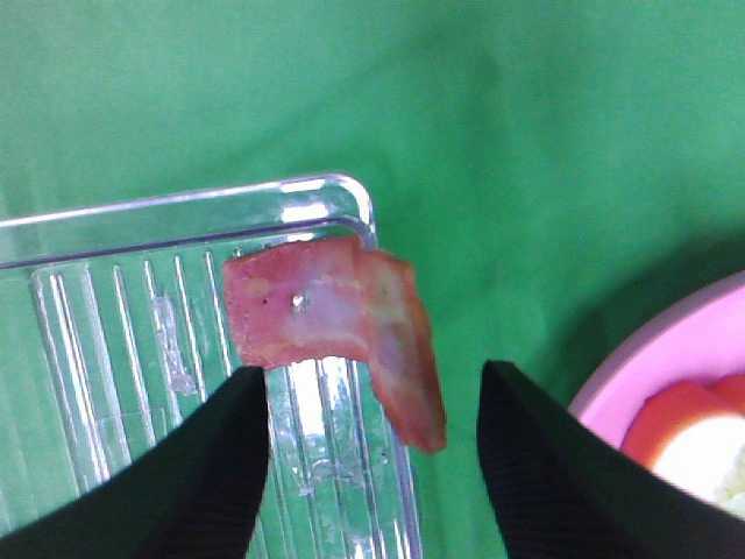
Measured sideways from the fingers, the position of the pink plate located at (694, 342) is 109 millimeters to the right.
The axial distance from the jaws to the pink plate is 67 millimeters.
